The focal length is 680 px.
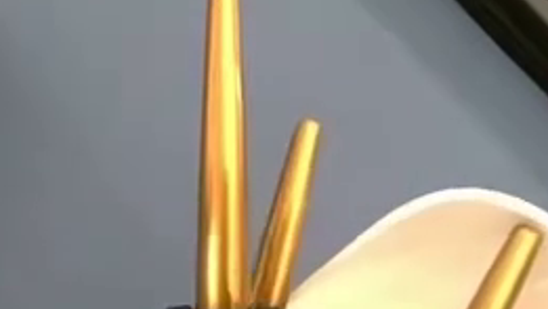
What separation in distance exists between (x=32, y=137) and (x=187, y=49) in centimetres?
5.4

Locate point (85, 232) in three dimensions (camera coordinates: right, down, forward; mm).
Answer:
(-50, 20, 177)

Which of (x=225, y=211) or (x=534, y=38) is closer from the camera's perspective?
(x=225, y=211)

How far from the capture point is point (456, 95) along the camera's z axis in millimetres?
230

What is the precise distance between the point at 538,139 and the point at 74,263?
14.8 cm

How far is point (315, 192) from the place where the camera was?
202 mm

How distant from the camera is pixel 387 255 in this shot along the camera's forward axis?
11.9 cm

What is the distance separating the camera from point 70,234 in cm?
17.6

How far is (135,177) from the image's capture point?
0.188 m

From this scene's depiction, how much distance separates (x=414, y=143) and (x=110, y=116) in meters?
0.092

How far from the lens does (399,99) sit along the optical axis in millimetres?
223

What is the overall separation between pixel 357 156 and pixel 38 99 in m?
0.094

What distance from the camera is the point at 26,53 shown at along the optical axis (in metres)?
0.194

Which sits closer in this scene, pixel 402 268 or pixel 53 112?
pixel 402 268

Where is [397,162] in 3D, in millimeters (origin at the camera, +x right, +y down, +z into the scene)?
(36, 3, 214)

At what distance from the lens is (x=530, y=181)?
22.4 centimetres

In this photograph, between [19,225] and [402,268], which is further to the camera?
[19,225]

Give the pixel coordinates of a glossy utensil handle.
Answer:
[221, 139]
